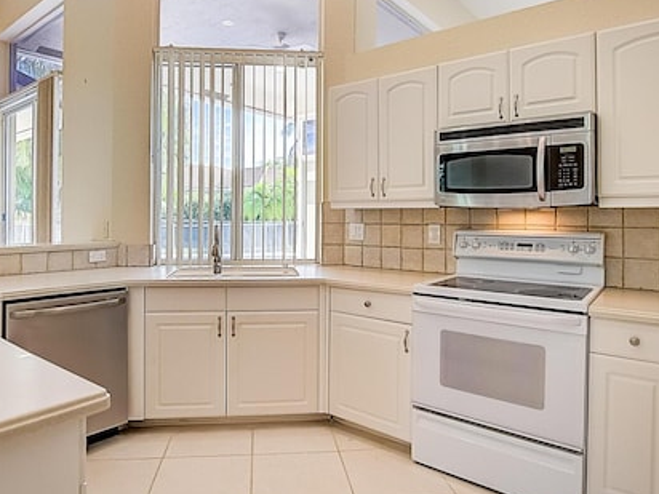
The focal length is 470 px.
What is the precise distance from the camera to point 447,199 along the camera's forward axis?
256 centimetres

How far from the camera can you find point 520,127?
2.33 m

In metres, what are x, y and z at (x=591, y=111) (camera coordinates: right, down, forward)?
(1.18, -0.62, 2.17)

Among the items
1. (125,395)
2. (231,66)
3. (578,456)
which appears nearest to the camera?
(578,456)

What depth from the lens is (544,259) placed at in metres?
2.46

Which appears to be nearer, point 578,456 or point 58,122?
point 578,456

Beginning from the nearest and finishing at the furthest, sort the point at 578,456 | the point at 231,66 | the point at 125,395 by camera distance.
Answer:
1. the point at 578,456
2. the point at 125,395
3. the point at 231,66

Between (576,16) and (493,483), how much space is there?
7.48 ft

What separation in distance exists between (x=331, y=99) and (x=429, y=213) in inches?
38.4

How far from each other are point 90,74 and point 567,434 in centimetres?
356

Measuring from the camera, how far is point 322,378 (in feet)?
9.17

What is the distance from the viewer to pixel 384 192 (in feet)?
9.35

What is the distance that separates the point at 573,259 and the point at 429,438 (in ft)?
3.70

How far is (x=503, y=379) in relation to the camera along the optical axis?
2169 millimetres

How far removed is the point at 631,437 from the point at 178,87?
3.11 metres

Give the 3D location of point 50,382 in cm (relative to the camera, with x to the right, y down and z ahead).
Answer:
(-60, 29, 101)

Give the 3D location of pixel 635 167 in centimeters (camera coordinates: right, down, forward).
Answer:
(133, -35, 210)

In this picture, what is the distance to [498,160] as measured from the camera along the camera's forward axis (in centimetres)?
239

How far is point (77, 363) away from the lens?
2.40m

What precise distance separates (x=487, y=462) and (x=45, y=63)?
5043 millimetres

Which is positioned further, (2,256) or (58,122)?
(58,122)

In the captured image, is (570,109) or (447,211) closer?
(570,109)

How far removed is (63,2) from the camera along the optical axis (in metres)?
3.67
